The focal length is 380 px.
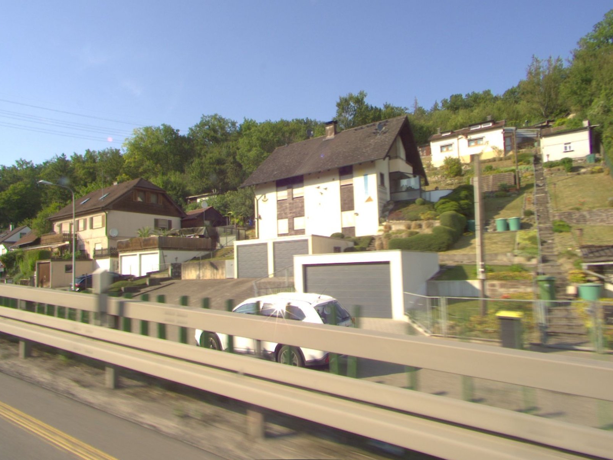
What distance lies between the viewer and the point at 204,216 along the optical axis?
4431 centimetres

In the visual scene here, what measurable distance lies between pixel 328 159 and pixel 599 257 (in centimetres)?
2138

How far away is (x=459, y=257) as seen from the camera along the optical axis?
21.0 m

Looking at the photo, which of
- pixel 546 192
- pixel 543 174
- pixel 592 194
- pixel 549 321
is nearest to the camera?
pixel 549 321

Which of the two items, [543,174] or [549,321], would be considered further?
[543,174]

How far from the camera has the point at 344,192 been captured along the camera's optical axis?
30.4 meters

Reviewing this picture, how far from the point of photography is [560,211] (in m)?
27.1

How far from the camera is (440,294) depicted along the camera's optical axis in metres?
17.1

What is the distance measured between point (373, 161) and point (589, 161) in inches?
1065

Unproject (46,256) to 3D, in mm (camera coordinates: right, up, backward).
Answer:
(-26164, -2532, -37189)

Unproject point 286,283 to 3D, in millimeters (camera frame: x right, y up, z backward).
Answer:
(-1140, -2868, -21061)

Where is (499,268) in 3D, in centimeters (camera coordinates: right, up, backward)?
(952, -184, -1879)

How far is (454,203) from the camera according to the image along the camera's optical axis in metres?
28.5

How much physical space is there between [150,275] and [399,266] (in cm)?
2227

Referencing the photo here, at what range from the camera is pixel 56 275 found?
3325 centimetres

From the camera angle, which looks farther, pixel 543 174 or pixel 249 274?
pixel 543 174

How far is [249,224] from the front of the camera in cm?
4638

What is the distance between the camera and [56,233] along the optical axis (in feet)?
133

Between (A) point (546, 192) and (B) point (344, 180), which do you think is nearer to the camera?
(B) point (344, 180)

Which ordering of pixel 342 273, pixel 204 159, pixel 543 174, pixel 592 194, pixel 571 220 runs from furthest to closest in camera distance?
pixel 204 159
pixel 543 174
pixel 592 194
pixel 571 220
pixel 342 273

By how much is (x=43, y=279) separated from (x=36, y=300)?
1427 inches

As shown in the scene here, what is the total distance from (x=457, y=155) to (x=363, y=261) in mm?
43991

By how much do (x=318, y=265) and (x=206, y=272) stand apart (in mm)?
12367
